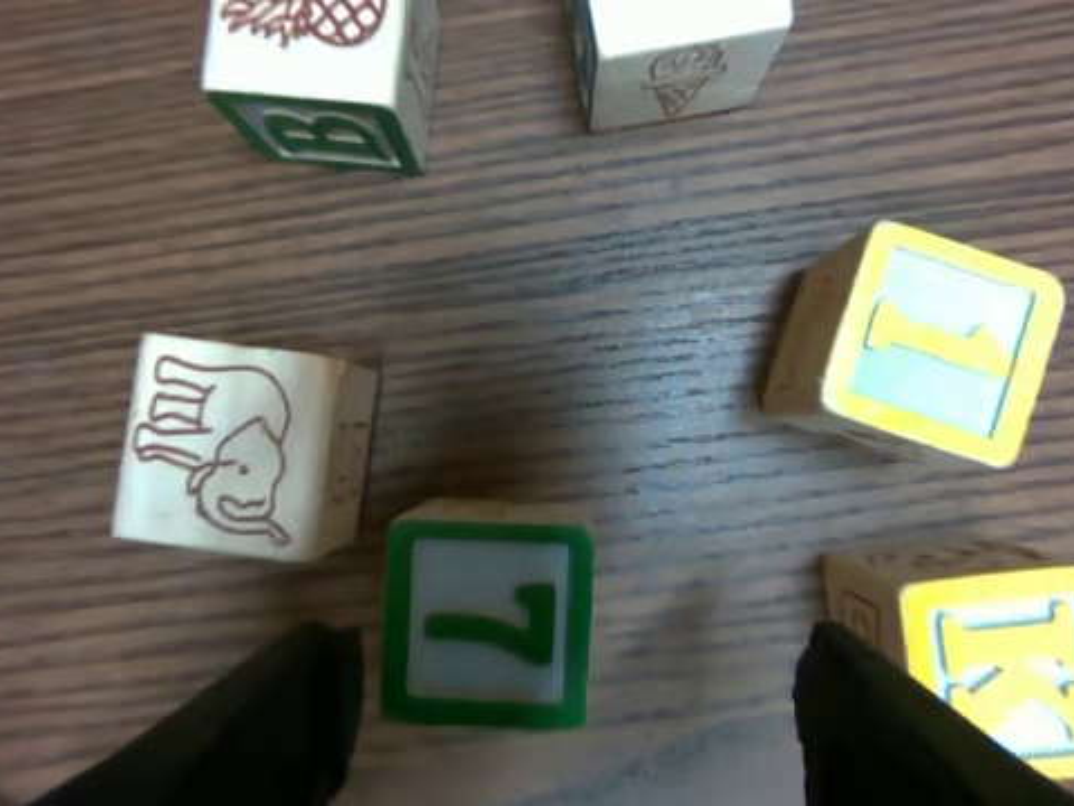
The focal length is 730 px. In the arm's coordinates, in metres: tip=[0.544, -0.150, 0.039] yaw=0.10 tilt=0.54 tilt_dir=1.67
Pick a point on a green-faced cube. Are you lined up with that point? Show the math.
Green-faced cube: pixel (486, 614)
Where the gripper would land: (546, 647)
Gap right in the image ≈ -0.009 m
Gap up in the image ≈ 0.004 m
Image right, in the arm's axes = (cos(yaw), sin(yaw)) = (cos(0.10), sin(0.10)) = (0.995, 0.100)
Image up, in the arm's axes = (-sin(yaw), cos(yaw)) = (-0.100, 0.995)
Move = gap right * image right + gap up * image up = -0.009 * (0.995, 0.100) + 0.004 * (-0.100, 0.995) = (-0.009, 0.003) m
Target = tip + move = (0.544, -0.150) + (-0.009, 0.003) = (0.535, -0.147) m
Length of the move = sqrt((-0.009)^2 + 0.003^2) = 0.009 m
Lined up (within 0.02 m)? 0.009 < 0.02, so yes
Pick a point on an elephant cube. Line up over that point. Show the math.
Elephant cube: pixel (238, 439)
Where the gripper would land: (546, 647)
Gap right in the image ≈ -0.045 m
Gap up in the image ≈ 0.029 m
Image right, in the arm's axes = (cos(yaw), sin(yaw)) = (cos(0.10), sin(0.10)) = (0.995, 0.100)
Image up, in the arm's axes = (-sin(yaw), cos(yaw)) = (-0.100, 0.995)
Move = gap right * image right + gap up * image up = -0.045 * (0.995, 0.100) + 0.029 * (-0.100, 0.995) = (-0.048, 0.024) m
Target = tip + move = (0.544, -0.150) + (-0.048, 0.024) = (0.496, -0.126) m
Length of the move = sqrt((-0.048)^2 + 0.024^2) = 0.054 m
Lined up to begin with (within 0.02 m)? 0.054 >= 0.02, so no
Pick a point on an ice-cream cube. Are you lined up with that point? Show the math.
Ice-cream cube: pixel (679, 54)
Where the gripper would land: (546, 647)
Gap right in the image ≈ 0.020 m
Gap up in the image ≈ 0.088 m
Image right, in the arm's axes = (cos(yaw), sin(yaw)) = (cos(0.10), sin(0.10)) = (0.995, 0.100)
Image up, in the arm's axes = (-sin(yaw), cos(yaw)) = (-0.100, 0.995)
Move = gap right * image right + gap up * image up = 0.020 * (0.995, 0.100) + 0.088 * (-0.100, 0.995) = (0.011, 0.090) m
Target = tip + move = (0.544, -0.150) + (0.011, 0.090) = (0.555, -0.060) m
Length of the move = sqrt(0.011^2 + 0.090^2) = 0.091 m
Lined up (within 0.02 m)? 0.091 >= 0.02, so no
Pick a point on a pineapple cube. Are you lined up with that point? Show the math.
Pineapple cube: pixel (321, 81)
Where the gripper would land: (546, 647)
Gap right in the image ≈ -0.034 m
Gap up in the image ≈ 0.083 m
Image right, in the arm's axes = (cos(yaw), sin(yaw)) = (cos(0.10), sin(0.10)) = (0.995, 0.100)
Image up, in the arm's axes = (-sin(yaw), cos(yaw)) = (-0.100, 0.995)
Move = gap right * image right + gap up * image up = -0.034 * (0.995, 0.100) + 0.083 * (-0.100, 0.995) = (-0.042, 0.079) m
Target = tip + move = (0.544, -0.150) + (-0.042, 0.079) = (0.502, -0.071) m
Length of the move = sqrt((-0.042)^2 + 0.079^2) = 0.089 m
Lined up (within 0.02 m)? 0.089 >= 0.02, so no
